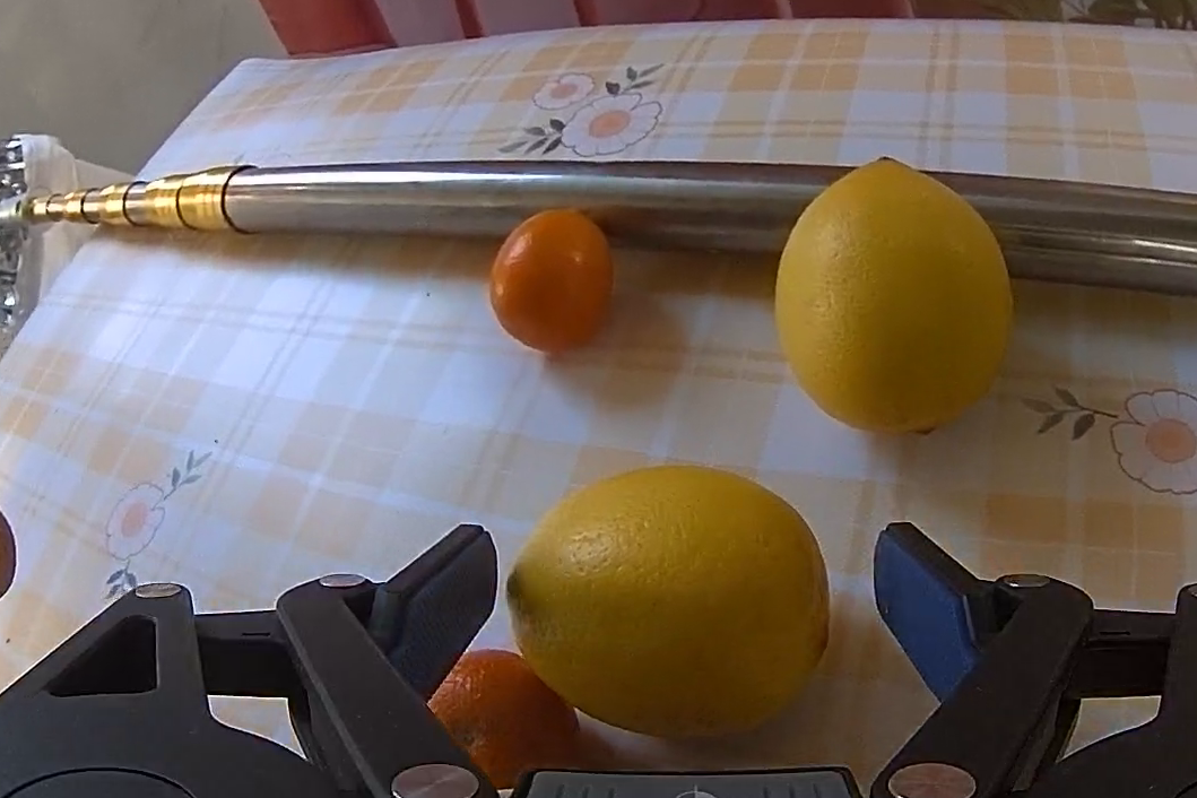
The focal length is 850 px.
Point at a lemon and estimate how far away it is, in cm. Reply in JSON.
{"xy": [670, 598], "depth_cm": 13.9}
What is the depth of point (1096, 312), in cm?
21.0
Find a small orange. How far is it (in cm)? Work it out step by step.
Position in the image: (552, 271)
Endpoints: (551, 210), (551, 352)
Size in pixels = 352 − 210 = 142 px
Actual size ≈ 4.0 cm
Distance from the camera = focal length × actual size / size in pixels = 850 × 4.0 / 142 = 23.9 cm
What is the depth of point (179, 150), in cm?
43.4
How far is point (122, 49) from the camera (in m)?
0.96
